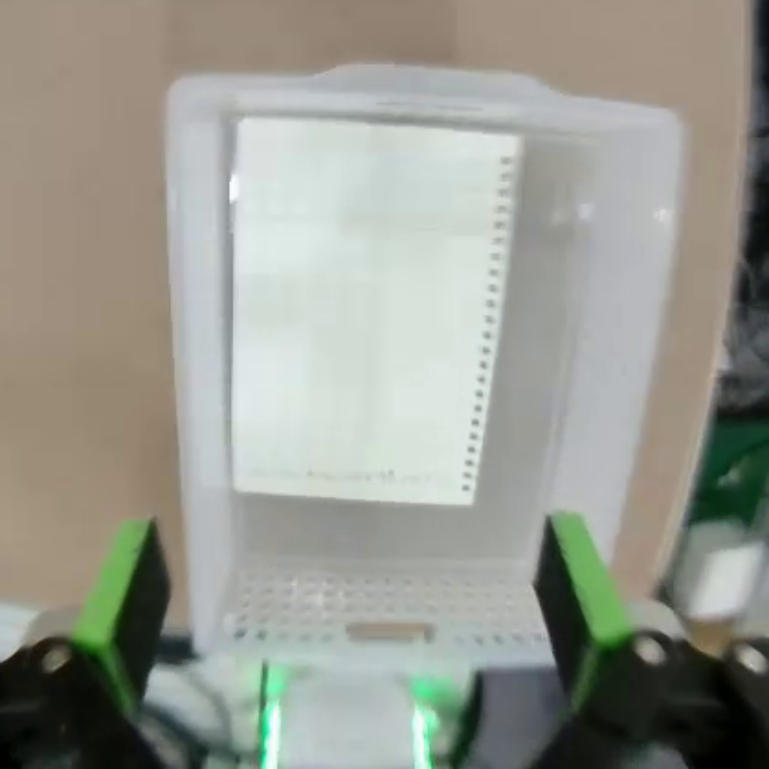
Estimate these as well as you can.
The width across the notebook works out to 14.0 centimetres.
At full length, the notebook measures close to 20.8 centimetres.
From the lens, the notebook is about 33.2 centimetres away.
